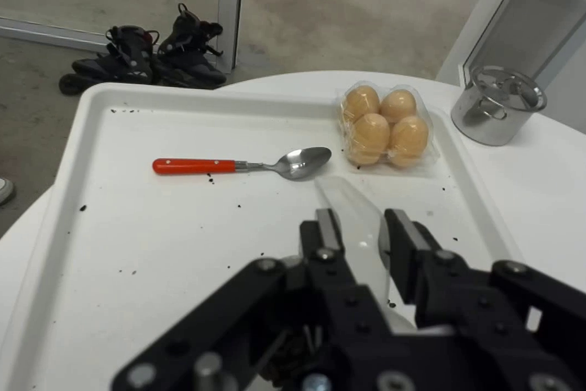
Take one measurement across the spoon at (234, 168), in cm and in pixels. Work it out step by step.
True size ≈ 17.9 cm
Endpoints: (158, 174), (326, 161)
Size in the image = √((326 - 158)² + (174 - 161)²) = 169 px
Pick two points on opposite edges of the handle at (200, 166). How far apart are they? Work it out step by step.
True size ≈ 8.4 cm
Endpoints: (152, 166), (235, 166)
Size in the image = 235 - 152 = 83 px
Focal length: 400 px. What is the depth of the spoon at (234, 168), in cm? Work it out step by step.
Depth = focal length · true size / size in the image = 400 · 17.9 / 169 = 42.4 cm
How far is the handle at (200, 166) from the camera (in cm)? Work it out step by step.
Depth = focal length · true size / size in the image = 400 · 8.4 / 83 = 40.5 cm
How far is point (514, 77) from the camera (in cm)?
53.7
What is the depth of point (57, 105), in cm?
138.2
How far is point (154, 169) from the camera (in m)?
0.411
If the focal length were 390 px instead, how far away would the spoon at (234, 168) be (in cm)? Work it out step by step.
Depth = focal length · true size / size in the image = 390 · 17.9 / 169 = 41.3 cm
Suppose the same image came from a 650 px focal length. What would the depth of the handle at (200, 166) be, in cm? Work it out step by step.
Depth = focal length · true size / size in the image = 650 · 8.4 / 83 = 65.8 cm
